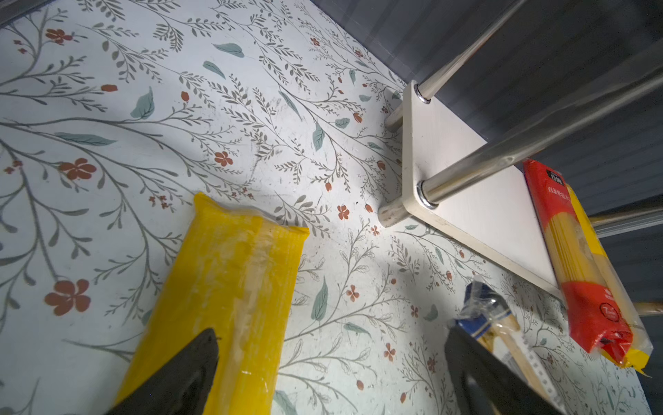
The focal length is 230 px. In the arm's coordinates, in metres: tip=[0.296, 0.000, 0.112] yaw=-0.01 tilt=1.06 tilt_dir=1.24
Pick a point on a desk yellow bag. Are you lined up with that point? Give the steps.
Desk yellow bag: at (229, 287)
Where the gripper would land if lowered vertically: (273, 344)
Gap right in the image ≈ -0.033 m
Gap up in the image ≈ 0.031 m
Image right, in the arm's axes = (cos(yaw), sin(yaw)) = (cos(-0.01), sin(-0.01)) = (1.000, -0.010)
Image up, in the arm's axes = (-sin(yaw), cos(yaw)) = (0.010, 1.000)
Move = gap right × image right + gap up × image up = -0.033 × (1.000, -0.010) + 0.031 × (0.010, 1.000) = (-0.033, 0.031) m
Goal = tip + move = (0.296, 0.000) + (-0.033, 0.031) = (0.263, 0.031) m
Distance to move = √((-0.033)² + 0.031²) = 0.045 m
Lined up (within 0.02 m)? 0.045 ≥ 0.02, so no
